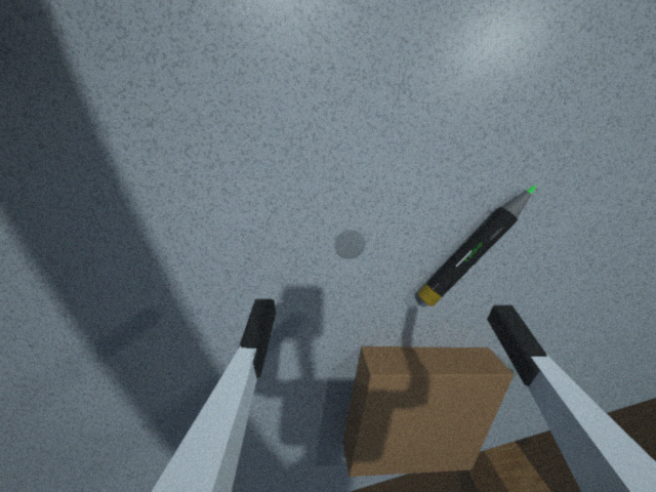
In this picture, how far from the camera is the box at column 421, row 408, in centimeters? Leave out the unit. 27.1
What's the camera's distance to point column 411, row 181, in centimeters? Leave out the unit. 22.9
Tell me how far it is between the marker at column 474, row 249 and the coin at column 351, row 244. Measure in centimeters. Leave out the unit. 10.3
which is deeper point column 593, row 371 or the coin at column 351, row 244 point column 593, row 371
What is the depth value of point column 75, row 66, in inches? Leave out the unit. 7.0
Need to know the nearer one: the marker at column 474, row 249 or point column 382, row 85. point column 382, row 85
